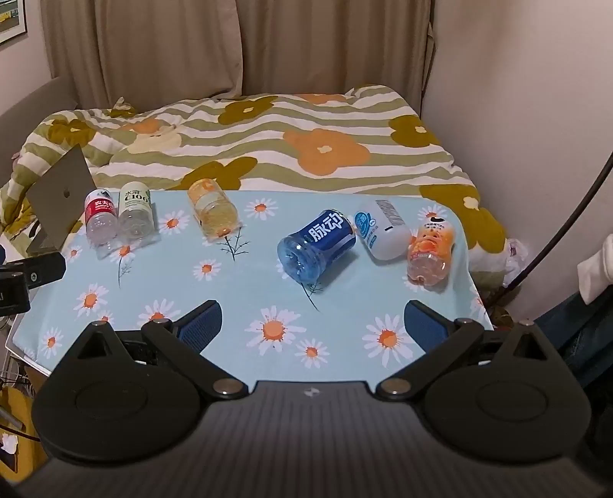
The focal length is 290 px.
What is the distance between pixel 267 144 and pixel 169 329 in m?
0.872

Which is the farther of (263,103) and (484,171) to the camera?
(263,103)

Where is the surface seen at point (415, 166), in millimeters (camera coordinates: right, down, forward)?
(318, -221, 812)

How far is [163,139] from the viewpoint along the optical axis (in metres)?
1.013

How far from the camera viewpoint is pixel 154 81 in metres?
1.284

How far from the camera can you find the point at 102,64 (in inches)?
45.52

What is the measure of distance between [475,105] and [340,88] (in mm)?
788

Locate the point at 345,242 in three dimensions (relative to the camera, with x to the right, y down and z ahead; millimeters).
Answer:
(44, 4, 360)

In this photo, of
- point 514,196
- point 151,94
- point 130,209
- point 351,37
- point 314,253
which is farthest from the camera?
point 151,94

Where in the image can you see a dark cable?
(580,210)

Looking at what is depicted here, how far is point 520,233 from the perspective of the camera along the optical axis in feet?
2.329

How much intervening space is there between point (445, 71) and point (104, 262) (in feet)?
4.447

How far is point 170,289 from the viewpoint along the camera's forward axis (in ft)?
1.116

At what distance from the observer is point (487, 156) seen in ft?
2.748

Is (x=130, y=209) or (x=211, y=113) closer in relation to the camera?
(x=130, y=209)

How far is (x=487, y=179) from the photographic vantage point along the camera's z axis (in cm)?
85.7

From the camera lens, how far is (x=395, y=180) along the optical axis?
0.772 metres

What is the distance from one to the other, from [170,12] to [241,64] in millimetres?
542
